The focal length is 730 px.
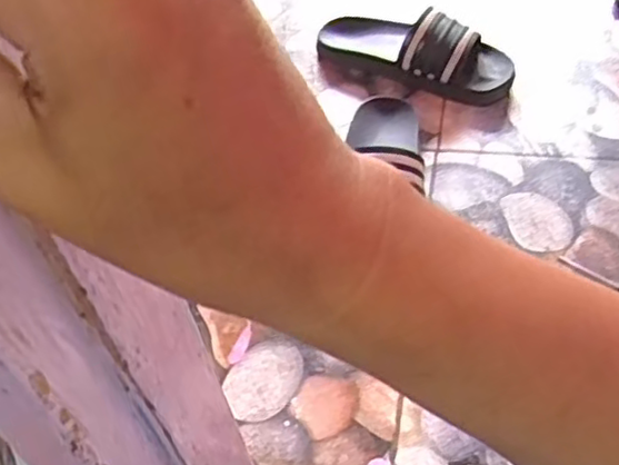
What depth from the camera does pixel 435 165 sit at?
0.831 metres

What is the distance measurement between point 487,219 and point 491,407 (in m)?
0.562

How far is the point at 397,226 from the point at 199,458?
0.258 m

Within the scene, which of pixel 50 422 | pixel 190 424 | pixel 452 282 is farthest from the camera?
pixel 190 424

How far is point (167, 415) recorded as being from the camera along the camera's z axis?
36.1cm

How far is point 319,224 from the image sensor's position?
0.592ft

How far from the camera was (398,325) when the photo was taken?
0.631ft

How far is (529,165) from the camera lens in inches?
31.50

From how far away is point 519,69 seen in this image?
35.96 inches

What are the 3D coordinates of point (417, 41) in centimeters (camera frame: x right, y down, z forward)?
(13.3, -23.2, 90.0)

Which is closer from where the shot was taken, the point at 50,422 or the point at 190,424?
the point at 50,422

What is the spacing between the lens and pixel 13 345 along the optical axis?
0.848 feet

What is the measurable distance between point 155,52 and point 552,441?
6.84 inches

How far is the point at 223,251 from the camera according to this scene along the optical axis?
0.557 ft

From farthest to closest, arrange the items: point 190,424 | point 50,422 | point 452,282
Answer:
point 190,424, point 50,422, point 452,282

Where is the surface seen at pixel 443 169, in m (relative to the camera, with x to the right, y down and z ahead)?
(0.153, -0.070, 0.824)

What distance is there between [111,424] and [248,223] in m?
0.199

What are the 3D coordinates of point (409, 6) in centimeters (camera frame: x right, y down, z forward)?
(14.6, -32.4, 106.5)

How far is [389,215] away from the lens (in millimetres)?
197

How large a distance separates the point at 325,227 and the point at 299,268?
0.012 metres

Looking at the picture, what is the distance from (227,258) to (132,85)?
0.047m
